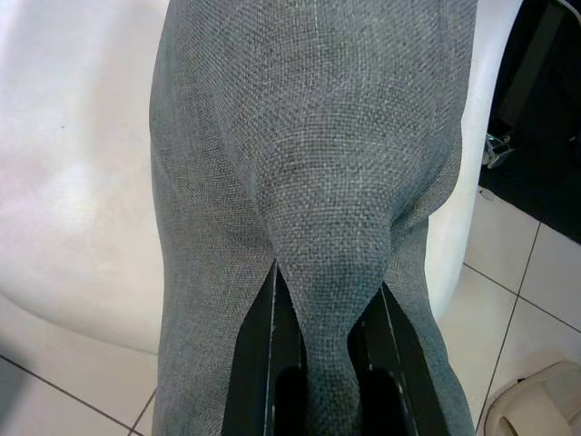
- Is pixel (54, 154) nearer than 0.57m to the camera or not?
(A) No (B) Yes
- (B) Yes
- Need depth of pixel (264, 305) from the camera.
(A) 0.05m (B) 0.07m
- (B) 0.07m
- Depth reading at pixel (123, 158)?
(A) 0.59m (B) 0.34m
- (B) 0.34m
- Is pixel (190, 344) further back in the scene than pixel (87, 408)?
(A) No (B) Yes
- (A) No
